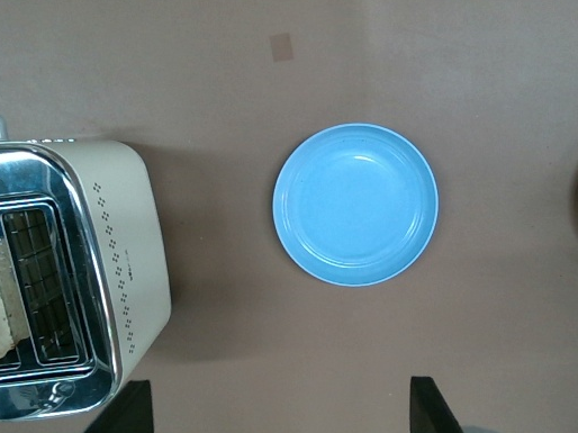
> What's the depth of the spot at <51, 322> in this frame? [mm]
Approximately 402 millimeters
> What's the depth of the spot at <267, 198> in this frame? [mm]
Approximately 544 millimeters
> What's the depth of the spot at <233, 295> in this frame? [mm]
Approximately 569 millimeters
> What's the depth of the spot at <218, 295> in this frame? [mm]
Approximately 570 millimeters
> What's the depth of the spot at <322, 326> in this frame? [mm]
Approximately 575 millimeters
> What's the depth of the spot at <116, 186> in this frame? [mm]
Approximately 436 millimeters
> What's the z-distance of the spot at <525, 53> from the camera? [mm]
Approximately 503 millimeters
